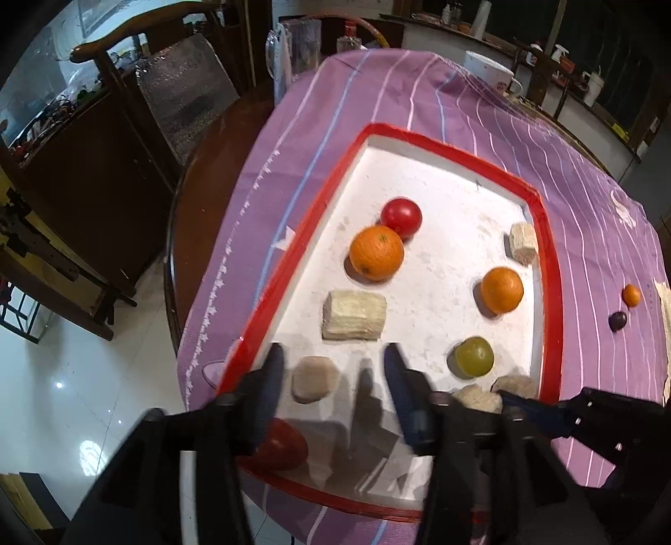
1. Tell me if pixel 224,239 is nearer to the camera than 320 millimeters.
yes
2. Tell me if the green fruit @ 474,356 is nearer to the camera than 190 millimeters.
yes
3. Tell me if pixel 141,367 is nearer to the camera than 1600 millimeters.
yes
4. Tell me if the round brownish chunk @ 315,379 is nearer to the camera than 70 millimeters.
no
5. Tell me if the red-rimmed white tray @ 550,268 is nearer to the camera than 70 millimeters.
no
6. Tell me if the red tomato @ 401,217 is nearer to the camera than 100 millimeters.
no
